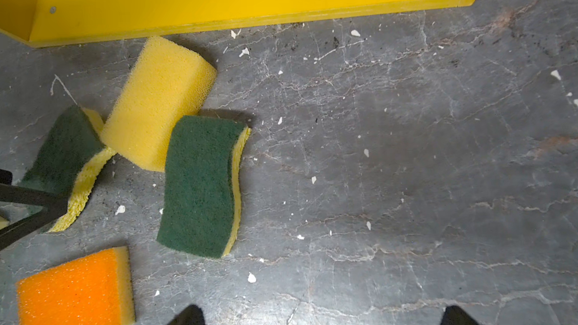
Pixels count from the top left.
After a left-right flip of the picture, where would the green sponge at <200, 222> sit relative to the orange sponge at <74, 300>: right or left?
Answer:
left
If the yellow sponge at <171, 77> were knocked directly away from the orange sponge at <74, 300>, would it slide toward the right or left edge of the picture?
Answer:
right
